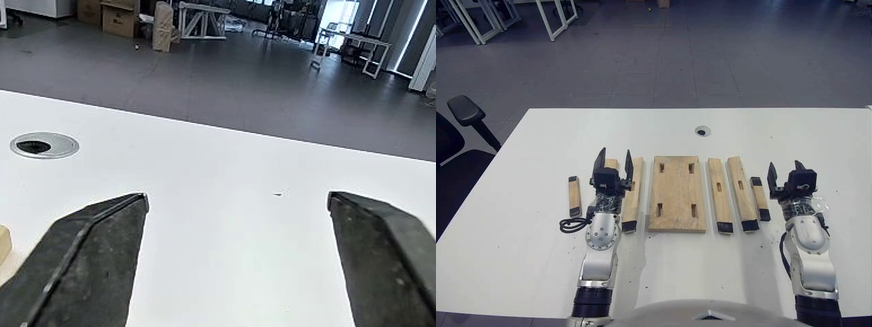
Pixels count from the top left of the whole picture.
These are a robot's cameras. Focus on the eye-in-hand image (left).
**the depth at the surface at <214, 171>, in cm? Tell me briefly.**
In camera coordinates, the surface at <214, 171> has a depth of 36.0 cm.

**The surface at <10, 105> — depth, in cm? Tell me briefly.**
The distance between the lens and the surface at <10, 105> is 41.3 cm.

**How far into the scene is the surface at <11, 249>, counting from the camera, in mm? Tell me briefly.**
The estimated depth of the surface at <11, 249> from the camera is 218 mm.

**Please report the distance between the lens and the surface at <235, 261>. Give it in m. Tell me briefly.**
Along the camera's viewing axis, the surface at <235, 261> is 0.241 m out.

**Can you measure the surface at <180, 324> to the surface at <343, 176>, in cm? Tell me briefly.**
Measured in 3D, the distance from the surface at <180, 324> to the surface at <343, 176> is 29.3 cm.

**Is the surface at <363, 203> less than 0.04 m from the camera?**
No

